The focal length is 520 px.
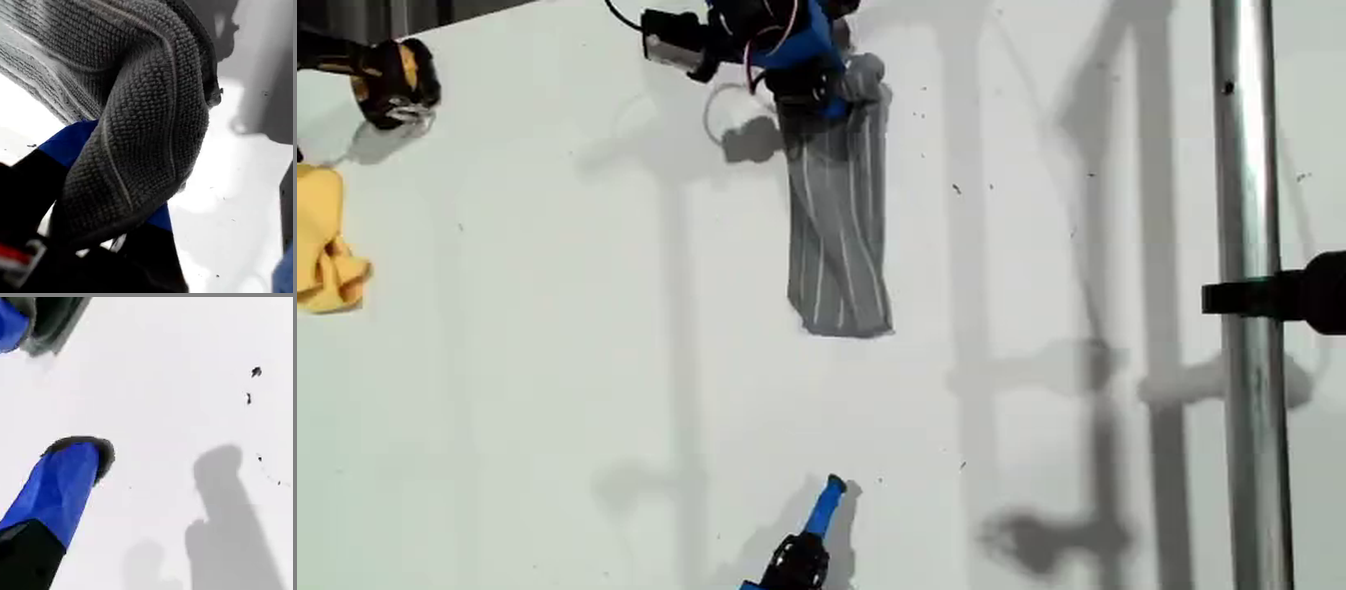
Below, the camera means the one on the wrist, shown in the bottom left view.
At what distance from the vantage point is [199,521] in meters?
0.15

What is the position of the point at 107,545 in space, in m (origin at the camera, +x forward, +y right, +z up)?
(0.186, -0.014, -0.035)

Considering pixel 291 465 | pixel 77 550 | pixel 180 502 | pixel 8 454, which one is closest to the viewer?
pixel 291 465

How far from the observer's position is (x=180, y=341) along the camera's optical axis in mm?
183

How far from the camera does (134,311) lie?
217 mm

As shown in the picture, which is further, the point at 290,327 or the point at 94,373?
the point at 94,373

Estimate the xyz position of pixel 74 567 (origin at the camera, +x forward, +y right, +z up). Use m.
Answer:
(0.198, -0.026, -0.045)

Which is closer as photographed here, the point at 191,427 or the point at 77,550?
the point at 191,427

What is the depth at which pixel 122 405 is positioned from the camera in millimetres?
203

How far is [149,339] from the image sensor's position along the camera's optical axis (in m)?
0.20

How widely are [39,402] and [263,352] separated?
151 millimetres

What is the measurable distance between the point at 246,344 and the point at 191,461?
0.04m

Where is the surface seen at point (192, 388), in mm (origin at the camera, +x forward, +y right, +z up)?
(171, 15, 18)

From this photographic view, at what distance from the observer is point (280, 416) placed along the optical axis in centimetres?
13.9

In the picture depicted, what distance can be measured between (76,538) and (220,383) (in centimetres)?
8.5

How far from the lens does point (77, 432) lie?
0.23 meters

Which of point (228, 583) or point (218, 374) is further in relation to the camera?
point (218, 374)

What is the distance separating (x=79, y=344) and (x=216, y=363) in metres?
0.10

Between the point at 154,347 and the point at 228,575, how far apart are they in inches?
3.62

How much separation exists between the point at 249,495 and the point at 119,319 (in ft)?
0.38

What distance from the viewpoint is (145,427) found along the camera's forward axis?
18.7cm

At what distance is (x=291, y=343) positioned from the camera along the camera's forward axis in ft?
0.47

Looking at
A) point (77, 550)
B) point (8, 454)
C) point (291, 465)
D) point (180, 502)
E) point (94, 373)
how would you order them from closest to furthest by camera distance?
point (291, 465) → point (180, 502) → point (77, 550) → point (94, 373) → point (8, 454)
